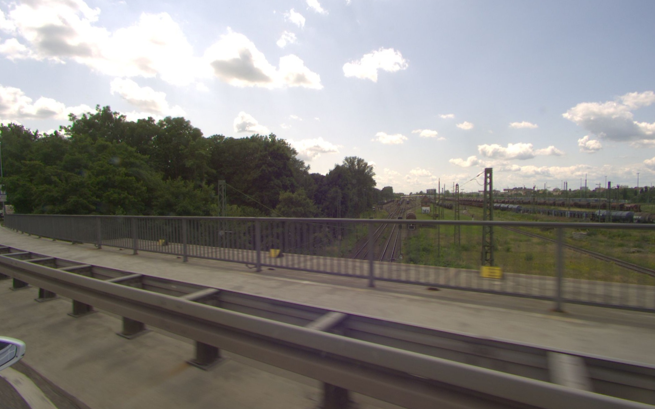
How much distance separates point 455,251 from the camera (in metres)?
53.4

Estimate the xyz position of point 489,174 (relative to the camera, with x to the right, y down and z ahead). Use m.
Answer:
(9.51, -1.66, 20.04)

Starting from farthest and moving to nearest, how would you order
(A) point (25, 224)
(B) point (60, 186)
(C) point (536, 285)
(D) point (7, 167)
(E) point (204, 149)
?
(E) point (204, 149)
(D) point (7, 167)
(C) point (536, 285)
(B) point (60, 186)
(A) point (25, 224)

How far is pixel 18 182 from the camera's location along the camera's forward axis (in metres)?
33.2

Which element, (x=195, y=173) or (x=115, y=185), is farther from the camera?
(x=195, y=173)

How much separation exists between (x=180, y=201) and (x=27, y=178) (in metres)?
15.1

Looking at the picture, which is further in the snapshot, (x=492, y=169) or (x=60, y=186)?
(x=60, y=186)

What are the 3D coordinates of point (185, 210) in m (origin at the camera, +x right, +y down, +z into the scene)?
(-18.37, 0.71, 43.72)

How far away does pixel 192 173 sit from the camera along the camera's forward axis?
198 feet

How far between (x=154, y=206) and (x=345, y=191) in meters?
43.5

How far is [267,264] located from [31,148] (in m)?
45.9

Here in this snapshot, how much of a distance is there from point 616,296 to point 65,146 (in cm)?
5834

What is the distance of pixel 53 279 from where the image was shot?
424 cm

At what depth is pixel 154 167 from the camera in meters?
55.1

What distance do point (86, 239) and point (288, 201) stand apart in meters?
37.1

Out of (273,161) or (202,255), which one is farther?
(273,161)

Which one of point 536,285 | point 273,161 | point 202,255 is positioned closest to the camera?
point 202,255

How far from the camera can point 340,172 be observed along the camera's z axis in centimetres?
7746

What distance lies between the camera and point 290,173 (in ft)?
240

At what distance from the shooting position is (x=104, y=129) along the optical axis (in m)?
51.4

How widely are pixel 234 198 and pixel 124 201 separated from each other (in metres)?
28.1

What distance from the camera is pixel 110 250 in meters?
9.84

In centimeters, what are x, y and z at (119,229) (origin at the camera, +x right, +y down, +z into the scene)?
(-594, 68, 964)
